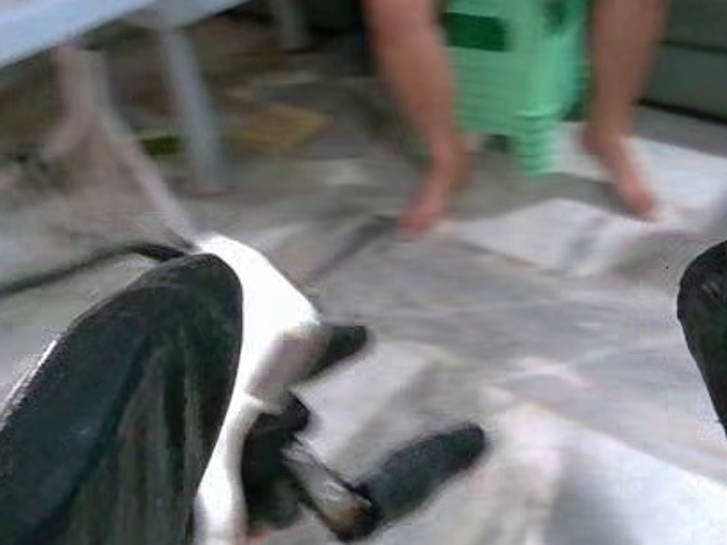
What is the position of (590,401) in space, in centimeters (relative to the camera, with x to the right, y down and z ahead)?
(36.4, 20.6, 113.5)

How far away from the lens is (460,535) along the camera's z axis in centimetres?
102.0

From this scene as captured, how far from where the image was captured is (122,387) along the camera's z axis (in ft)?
0.23

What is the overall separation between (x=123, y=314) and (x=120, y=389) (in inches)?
0.47

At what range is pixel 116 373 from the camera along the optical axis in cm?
7.0

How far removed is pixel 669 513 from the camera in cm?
98.6

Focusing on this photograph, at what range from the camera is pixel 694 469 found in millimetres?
1024

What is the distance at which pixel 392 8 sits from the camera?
1260mm

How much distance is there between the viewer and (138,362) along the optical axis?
7.3 centimetres

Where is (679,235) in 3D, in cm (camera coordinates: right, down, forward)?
(62.5, -7.1, 137.5)

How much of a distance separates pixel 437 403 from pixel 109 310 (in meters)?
1.14

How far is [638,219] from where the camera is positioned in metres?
1.43

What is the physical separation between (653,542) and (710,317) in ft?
3.30

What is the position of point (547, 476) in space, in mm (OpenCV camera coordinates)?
(274, 301, 1059)

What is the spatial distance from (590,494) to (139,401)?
106.4 cm

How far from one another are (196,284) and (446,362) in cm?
117.9

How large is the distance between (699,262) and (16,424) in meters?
0.09

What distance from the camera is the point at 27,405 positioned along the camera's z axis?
66mm
